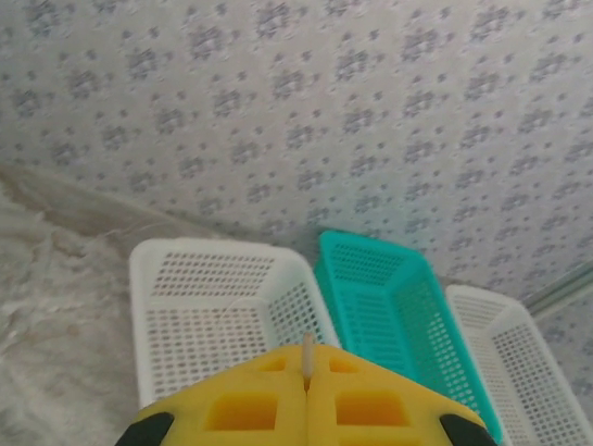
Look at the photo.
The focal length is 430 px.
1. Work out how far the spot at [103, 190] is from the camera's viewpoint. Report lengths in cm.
67.2 centimetres from the camera.
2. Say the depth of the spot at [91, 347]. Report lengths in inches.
Somewhere near 20.3 inches.
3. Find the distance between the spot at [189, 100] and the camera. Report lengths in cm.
Estimated at 56.9 centimetres.
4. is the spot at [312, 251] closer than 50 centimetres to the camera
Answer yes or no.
No
